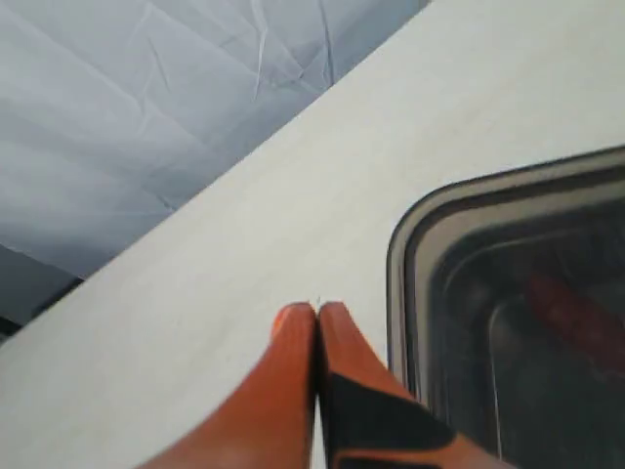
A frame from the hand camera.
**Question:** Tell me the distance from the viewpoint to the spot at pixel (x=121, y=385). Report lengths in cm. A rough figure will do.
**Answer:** Estimated at 47 centimetres.

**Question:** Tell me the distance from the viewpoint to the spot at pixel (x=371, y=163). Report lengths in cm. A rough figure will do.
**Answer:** Estimated at 45 centimetres.

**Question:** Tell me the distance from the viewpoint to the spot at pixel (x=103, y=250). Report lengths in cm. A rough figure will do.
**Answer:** Estimated at 69 centimetres.

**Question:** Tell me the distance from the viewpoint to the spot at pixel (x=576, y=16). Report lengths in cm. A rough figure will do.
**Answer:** Estimated at 40 centimetres.

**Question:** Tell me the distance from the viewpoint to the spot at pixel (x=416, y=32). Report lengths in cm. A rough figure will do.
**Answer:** Estimated at 51 centimetres.

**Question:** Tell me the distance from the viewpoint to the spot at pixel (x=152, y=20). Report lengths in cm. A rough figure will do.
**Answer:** Estimated at 51 centimetres.

